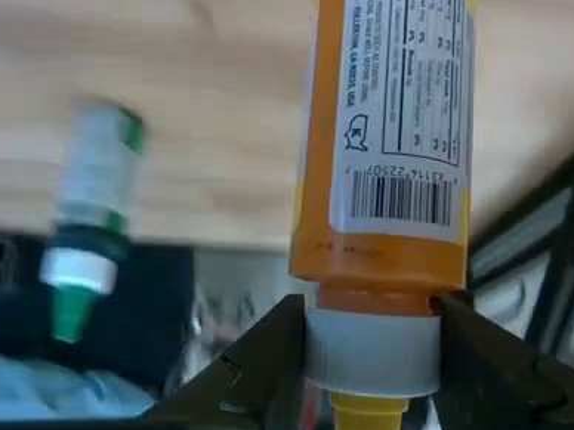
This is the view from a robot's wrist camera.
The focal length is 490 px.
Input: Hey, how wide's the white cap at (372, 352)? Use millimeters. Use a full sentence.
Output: The estimated width of the white cap at (372, 352) is 14 mm.
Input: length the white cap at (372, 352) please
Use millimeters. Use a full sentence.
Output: The estimate for the length of the white cap at (372, 352) is 25 mm.
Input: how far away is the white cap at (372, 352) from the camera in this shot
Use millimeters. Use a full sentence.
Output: From where the picture was taken, the white cap at (372, 352) is about 85 mm away.
